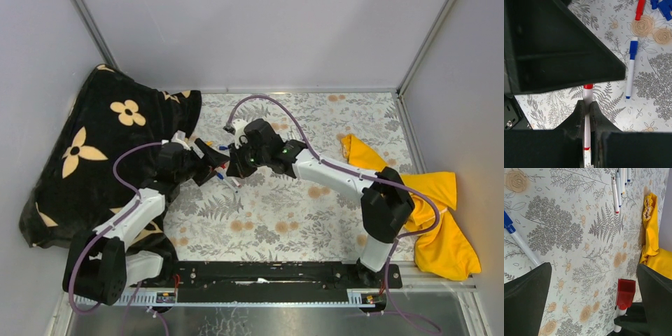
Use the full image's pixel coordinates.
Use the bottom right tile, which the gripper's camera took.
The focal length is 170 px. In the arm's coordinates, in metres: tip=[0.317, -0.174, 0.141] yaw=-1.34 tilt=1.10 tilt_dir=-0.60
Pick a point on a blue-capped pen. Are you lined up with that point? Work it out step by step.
Blue-capped pen: pixel (511, 230)
Going straight down, the gripper lands at: (515, 247)
Error right in the picture: about -0.010 m
Error up in the picture: about 0.025 m
Picture right, in the arm's axes = (cos(yaw), sin(yaw)) = (cos(-1.34), sin(-1.34)) = (0.229, -0.973)
Picture up, in the arm's axes = (-sin(yaw), cos(yaw)) = (0.973, 0.229)
Move = error right * picture right + error up * picture up = -0.010 * (0.229, -0.973) + 0.025 * (0.973, 0.229) = (0.022, 0.015) m
New position = tip + move = (0.317, -0.174) + (0.022, 0.015) = (0.339, -0.159) m
Distance to move = sqrt(0.022^2 + 0.015^2) = 0.027 m
Lined up (within 0.02 m)? 0.027 >= 0.02, so no
